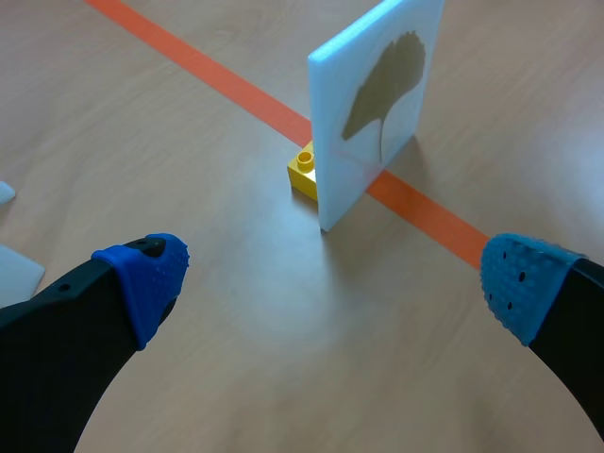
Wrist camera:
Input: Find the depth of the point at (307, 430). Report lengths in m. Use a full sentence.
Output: Looking through the camera, the point at (307, 430) is about 0.161 m away.
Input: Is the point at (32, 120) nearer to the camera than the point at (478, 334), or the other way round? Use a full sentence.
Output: In this photo, of the point at (478, 334) and the point at (32, 120), the one closer to the camera is the point at (478, 334).
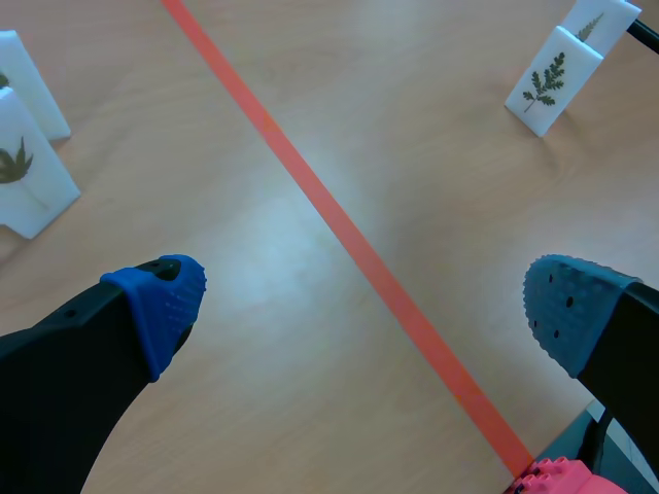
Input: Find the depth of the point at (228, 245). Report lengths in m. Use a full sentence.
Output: Looking through the camera, the point at (228, 245) is about 0.306 m away.
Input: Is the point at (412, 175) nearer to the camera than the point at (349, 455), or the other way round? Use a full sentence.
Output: In this photo, of the point at (349, 455) and the point at (412, 175), the one closer to the camera is the point at (349, 455).
